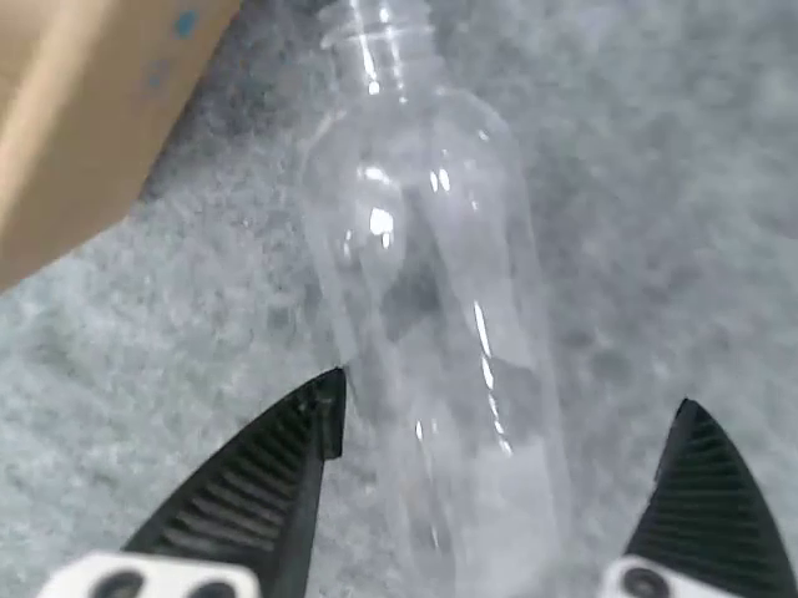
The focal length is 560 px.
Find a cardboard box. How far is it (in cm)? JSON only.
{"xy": [101, 74], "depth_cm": 7.4}
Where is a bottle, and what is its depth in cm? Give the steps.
Location: (453, 341)
Opposite edges: (331, 314), (540, 280)
Size in the image = √((540 - 331)² + (314 - 280)²) = 212 px
True size ≈ 5.0 cm
Depth = focal length · true size / size in the image = 560 · 5.0 / 212 = 13.2 cm
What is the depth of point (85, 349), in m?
0.14
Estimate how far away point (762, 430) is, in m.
0.14
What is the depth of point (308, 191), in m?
0.12
